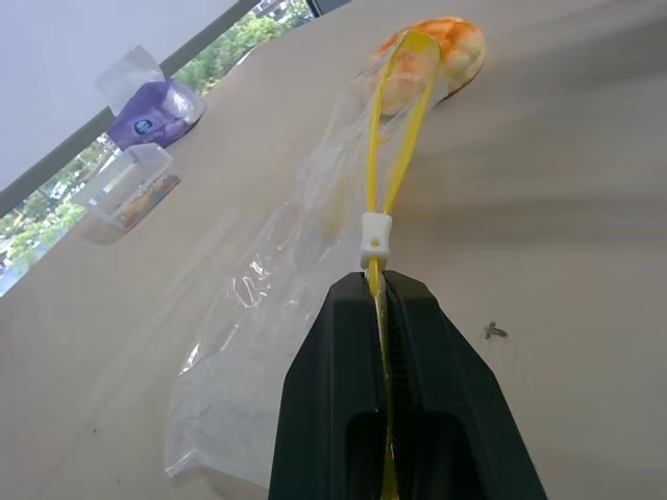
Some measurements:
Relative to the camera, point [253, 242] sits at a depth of 24.8 cm.
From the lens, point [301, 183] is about 25.6 cm away.
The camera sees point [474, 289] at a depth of 15.4 cm.
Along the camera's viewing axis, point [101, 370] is 23.8 cm out.
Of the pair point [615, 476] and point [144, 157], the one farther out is point [144, 157].
